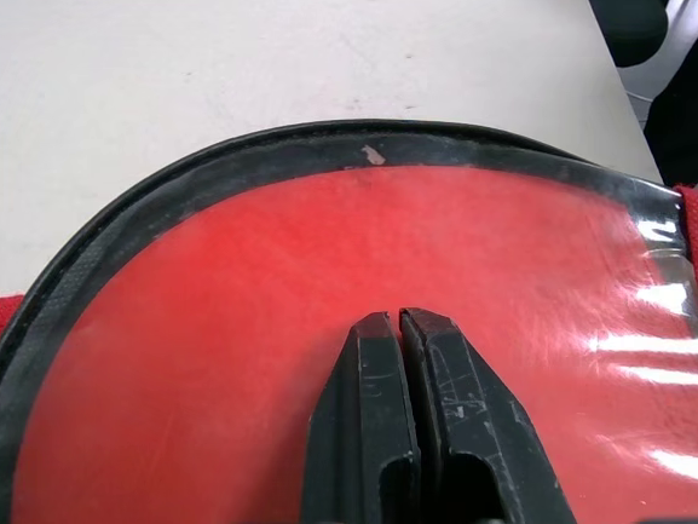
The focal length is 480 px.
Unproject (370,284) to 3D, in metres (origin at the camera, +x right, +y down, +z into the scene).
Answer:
(0.005, 0.006, 0.119)

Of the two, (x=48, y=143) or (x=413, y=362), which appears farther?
(x=48, y=143)

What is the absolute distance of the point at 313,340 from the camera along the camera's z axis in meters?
0.109

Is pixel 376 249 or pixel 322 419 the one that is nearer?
pixel 322 419

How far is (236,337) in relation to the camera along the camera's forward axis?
10.8 cm

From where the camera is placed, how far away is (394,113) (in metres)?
0.177

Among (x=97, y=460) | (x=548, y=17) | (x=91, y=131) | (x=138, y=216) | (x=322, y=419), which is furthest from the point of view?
(x=548, y=17)

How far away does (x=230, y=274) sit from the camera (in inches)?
4.61

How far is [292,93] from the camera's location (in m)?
0.180

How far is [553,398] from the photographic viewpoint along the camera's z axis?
0.347 feet

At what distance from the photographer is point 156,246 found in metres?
0.119

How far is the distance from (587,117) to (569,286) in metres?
0.092

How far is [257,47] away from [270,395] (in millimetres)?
155

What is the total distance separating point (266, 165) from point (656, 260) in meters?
0.110

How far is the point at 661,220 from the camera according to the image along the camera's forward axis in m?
0.133

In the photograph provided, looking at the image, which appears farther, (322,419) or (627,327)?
(627,327)

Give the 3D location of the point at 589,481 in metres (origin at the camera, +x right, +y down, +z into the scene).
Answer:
(0.049, 0.045, 0.095)

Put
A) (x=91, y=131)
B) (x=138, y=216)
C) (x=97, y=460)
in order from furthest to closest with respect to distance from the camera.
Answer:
(x=91, y=131), (x=138, y=216), (x=97, y=460)

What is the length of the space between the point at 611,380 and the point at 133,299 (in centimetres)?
11.2

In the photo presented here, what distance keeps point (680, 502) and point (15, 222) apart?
0.175 meters

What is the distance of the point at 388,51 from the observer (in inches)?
7.99

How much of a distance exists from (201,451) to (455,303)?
6.7 cm

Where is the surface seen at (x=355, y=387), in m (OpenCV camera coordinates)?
(0.001, 0.019, 0.070)
